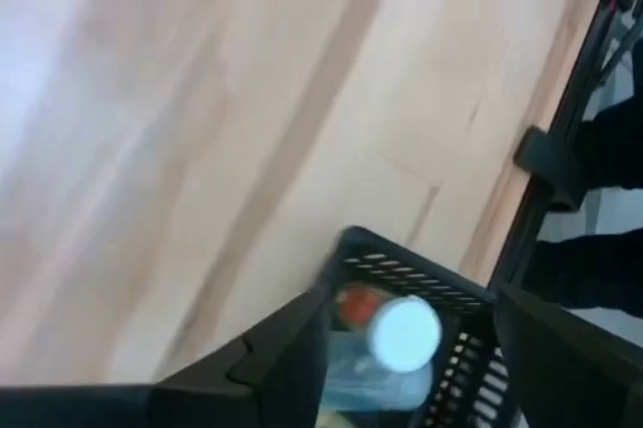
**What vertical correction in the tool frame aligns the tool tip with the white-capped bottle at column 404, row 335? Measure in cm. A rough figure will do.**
4 centimeters down

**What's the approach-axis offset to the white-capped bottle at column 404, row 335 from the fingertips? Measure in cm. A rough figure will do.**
around 4 centimeters

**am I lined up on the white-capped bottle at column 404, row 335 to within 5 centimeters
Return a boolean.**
true

